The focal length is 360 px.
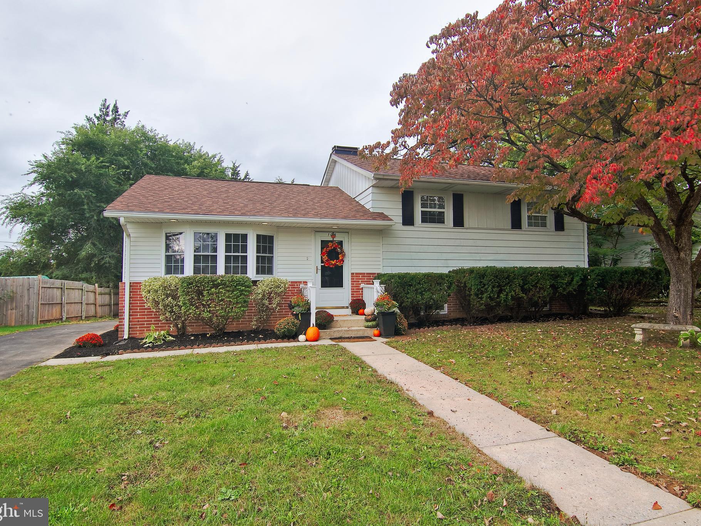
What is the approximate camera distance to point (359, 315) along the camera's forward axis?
10.00 metres

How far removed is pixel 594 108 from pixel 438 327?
5.97 m

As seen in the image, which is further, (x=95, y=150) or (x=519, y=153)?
(x=95, y=150)

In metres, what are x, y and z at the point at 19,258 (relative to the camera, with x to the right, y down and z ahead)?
(-20.43, -0.26, 22.78)

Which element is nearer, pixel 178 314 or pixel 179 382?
pixel 179 382

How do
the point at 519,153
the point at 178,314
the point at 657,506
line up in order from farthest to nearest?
the point at 519,153, the point at 178,314, the point at 657,506

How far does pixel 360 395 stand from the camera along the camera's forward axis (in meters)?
4.37

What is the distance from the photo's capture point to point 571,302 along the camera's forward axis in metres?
11.1

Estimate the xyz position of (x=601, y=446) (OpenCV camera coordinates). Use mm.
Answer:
(2175, 1587, 3086)

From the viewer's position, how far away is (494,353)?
6534mm

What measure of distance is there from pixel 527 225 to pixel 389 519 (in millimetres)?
11794

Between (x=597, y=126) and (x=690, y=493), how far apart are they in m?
8.28

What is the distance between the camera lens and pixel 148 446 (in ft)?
10.2

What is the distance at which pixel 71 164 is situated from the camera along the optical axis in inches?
852

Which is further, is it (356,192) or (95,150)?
(95,150)

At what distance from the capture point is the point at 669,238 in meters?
7.43

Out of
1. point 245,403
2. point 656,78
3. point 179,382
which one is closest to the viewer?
point 245,403

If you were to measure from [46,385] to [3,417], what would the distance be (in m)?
1.34

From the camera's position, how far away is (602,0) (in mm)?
6102

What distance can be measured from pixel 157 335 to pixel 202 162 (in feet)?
75.1

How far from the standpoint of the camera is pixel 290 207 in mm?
10427

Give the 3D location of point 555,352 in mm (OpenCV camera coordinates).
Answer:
(3708, 1620, 6450)

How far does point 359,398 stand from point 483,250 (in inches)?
342
